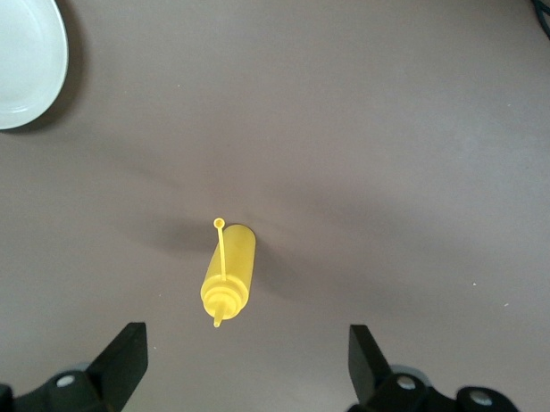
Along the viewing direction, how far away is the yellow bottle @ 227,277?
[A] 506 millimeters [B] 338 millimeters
[B] 338 millimeters

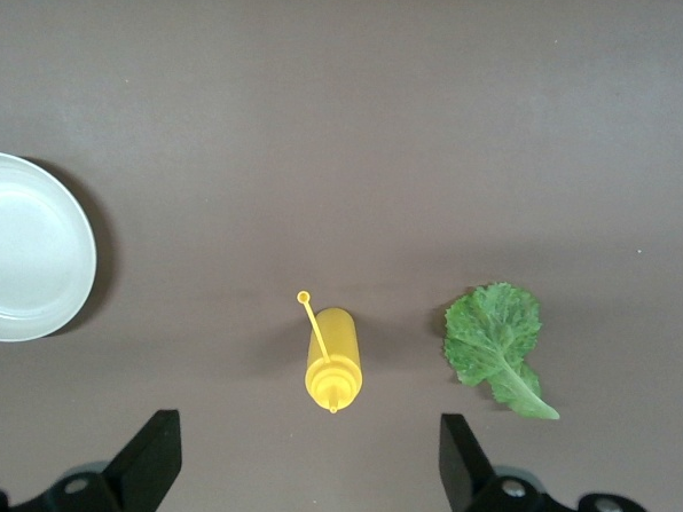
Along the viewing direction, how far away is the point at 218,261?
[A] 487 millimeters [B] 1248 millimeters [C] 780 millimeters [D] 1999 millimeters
[A] 487 millimeters

